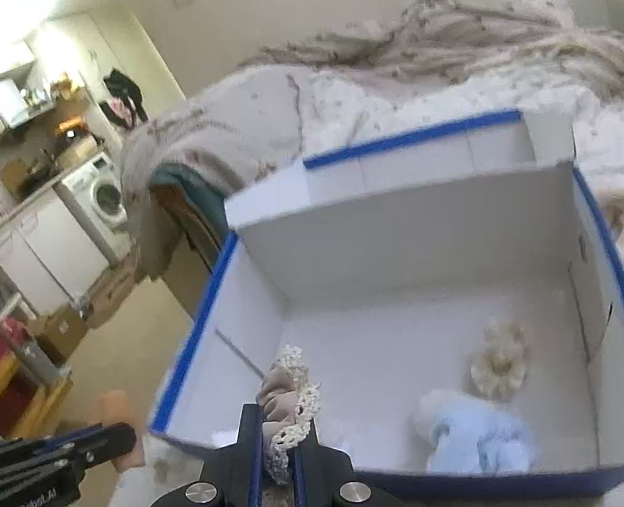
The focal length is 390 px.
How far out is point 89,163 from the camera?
272.1 centimetres

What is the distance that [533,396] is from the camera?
265mm

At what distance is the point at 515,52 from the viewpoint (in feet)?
3.10

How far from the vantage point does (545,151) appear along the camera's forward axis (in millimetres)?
390

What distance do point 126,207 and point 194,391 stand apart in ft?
2.44

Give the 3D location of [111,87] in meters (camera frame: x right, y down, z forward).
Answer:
(-1.712, -1.560, 2.923)

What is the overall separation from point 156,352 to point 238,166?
3.623 feet

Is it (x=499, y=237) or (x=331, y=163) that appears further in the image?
(x=331, y=163)

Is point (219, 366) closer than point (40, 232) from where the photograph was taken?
Yes

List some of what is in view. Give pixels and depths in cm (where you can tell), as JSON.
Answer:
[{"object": "cream scrunchie", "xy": [502, 360], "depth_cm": 27.8}, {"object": "light blue plush", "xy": [476, 438], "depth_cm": 20.8}, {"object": "beige lace-edged scrunchie", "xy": [289, 399]}]

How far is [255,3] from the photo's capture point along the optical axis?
4.958 feet

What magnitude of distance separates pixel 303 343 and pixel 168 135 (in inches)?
27.68

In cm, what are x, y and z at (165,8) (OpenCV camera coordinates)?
(-67.4, -125.5, 156.3)

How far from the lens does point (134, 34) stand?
10.799 ft

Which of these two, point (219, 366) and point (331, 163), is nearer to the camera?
point (219, 366)

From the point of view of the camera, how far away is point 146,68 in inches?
134.64

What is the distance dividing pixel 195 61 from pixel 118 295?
4.933 ft

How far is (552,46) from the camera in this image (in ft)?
2.76
